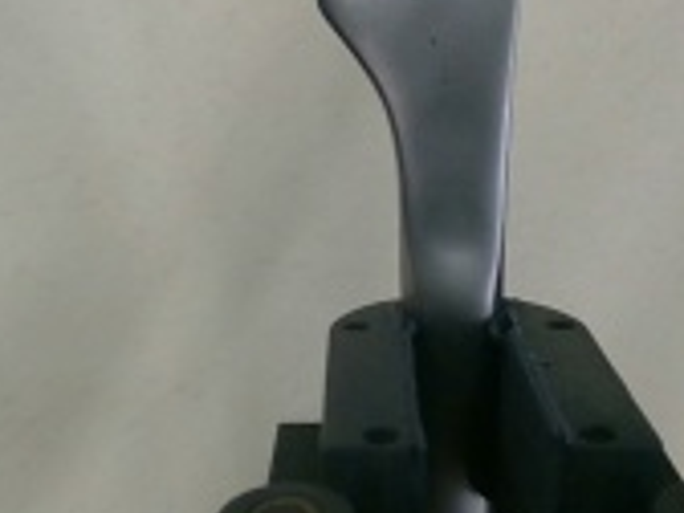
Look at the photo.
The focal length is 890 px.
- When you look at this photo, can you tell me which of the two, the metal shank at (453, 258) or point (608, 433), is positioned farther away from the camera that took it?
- The metal shank at (453, 258).
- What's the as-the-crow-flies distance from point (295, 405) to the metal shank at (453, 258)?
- 0.072 m.
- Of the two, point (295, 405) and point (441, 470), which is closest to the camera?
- Point (441, 470).
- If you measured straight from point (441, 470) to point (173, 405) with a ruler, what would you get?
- 0.068 m.
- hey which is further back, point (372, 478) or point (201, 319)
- Point (201, 319).
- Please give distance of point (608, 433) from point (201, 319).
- 0.093 m.
